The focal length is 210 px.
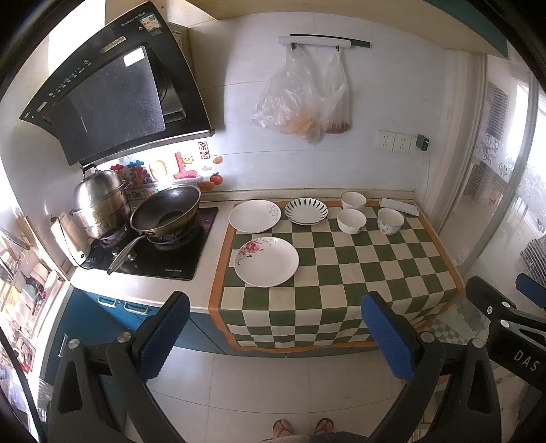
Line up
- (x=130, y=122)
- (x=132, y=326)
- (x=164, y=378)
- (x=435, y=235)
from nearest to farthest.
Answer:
(x=130, y=122) → (x=435, y=235) → (x=132, y=326) → (x=164, y=378)

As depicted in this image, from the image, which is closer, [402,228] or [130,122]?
[130,122]

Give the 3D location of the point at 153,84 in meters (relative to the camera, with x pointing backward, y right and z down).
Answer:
(-0.405, -0.349, -0.418)

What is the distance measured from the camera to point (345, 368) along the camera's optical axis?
0.986 m

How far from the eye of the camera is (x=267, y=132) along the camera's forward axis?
738 mm

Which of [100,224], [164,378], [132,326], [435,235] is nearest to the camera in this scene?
[100,224]

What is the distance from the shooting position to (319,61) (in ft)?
1.716

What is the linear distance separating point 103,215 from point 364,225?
3.455 ft

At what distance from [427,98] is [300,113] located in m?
0.575

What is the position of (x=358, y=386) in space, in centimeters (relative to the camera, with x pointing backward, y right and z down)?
(-88.9, 46.5, 87.7)

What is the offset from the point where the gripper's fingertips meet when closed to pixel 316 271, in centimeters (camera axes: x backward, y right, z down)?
(-49.9, 12.4, 8.4)

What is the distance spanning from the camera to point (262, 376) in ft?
3.237

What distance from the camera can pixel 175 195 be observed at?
799 millimetres

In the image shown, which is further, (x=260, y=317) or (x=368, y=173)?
(x=368, y=173)

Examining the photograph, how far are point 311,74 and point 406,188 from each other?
27.50 inches

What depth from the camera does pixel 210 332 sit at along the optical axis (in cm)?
70.3

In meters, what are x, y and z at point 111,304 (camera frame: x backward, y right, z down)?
(-0.619, -0.673, 0.294)

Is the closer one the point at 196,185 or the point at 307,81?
the point at 307,81

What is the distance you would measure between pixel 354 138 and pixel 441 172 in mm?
432

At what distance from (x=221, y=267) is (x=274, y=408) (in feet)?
2.871

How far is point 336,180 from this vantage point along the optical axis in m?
0.878

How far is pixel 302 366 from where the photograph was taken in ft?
3.364

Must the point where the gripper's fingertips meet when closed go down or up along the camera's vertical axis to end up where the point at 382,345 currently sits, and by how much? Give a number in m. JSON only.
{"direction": "down", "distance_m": 0.020}

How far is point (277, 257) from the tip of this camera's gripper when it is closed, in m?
0.549

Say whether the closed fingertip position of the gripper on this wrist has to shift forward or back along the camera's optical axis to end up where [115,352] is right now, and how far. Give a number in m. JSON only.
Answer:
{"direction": "back", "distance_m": 0.078}

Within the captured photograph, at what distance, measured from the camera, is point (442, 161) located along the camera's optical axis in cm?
66.2

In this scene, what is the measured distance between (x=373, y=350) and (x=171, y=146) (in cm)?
153.2
